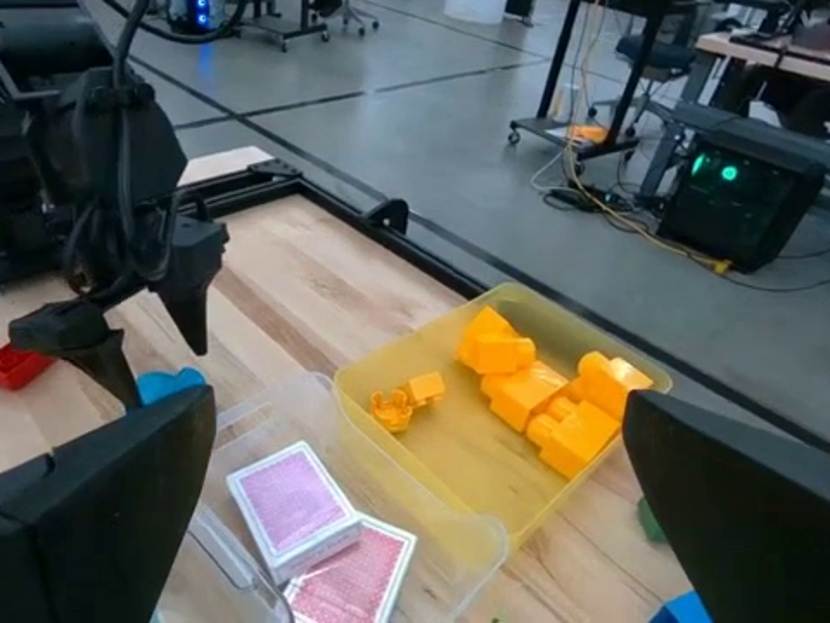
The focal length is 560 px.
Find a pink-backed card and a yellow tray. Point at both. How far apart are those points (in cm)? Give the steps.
Pink-backed card: at (344, 594), depth ≈ 36.0 cm
Yellow tray: at (471, 459), depth ≈ 48.7 cm
Offset across the image ≈ 11.7 cm
Depth offset = 48.7 - 36.0 = 12.7 cm
Straight-line distance = √(offset across the image² + depth offset²) = √(11.7² + 12.7²) = 17.3 cm
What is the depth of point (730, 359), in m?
2.09
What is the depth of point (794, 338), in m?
2.24
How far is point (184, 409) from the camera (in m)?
0.09
